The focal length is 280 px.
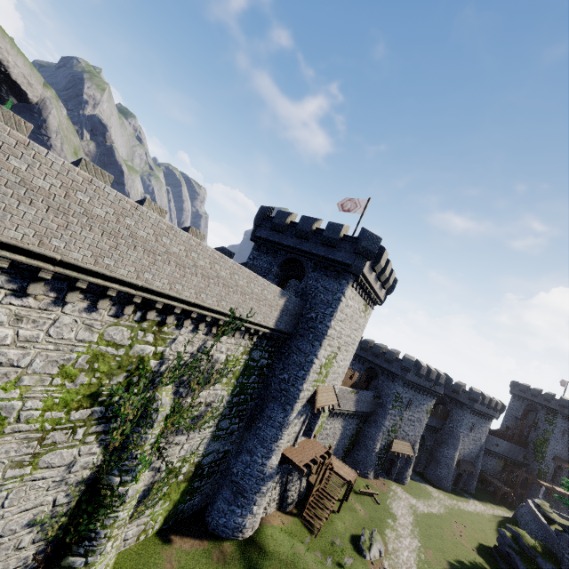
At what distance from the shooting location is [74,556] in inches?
466

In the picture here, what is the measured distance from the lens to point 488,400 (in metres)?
49.8

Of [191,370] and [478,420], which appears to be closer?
[191,370]

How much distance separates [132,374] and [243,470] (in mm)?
12178

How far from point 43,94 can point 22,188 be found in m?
99.1

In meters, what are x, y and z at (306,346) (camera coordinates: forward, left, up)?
(20.98, -1.61, -4.56)

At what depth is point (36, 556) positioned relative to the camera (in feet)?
36.3

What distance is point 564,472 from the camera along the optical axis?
5984 cm

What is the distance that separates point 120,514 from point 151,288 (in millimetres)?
10360

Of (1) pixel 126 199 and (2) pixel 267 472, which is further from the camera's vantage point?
(2) pixel 267 472

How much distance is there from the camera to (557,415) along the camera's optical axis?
195 feet

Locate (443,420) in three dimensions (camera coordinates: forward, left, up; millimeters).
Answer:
(50438, -28135, -24037)

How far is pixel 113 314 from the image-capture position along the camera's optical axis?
417 inches

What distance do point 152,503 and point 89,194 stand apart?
657 inches

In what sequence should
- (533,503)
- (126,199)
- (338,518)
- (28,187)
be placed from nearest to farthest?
1. (28,187)
2. (126,199)
3. (338,518)
4. (533,503)

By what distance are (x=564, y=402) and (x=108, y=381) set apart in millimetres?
82942

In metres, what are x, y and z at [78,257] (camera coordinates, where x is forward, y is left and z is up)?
(8.65, 6.26, 0.82)

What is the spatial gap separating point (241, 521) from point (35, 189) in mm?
21658

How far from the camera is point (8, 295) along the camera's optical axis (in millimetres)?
8008

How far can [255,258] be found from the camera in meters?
25.5

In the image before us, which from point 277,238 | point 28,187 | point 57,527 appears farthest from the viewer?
point 277,238

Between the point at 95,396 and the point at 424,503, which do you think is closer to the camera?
the point at 95,396

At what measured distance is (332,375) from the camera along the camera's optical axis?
2494cm
